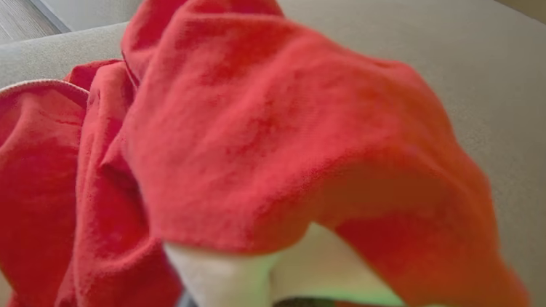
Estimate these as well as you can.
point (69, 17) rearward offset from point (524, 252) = 0.482 m
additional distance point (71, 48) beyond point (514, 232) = 0.046 m
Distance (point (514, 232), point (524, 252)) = 0.014 m
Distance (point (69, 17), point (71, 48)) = 0.537 m
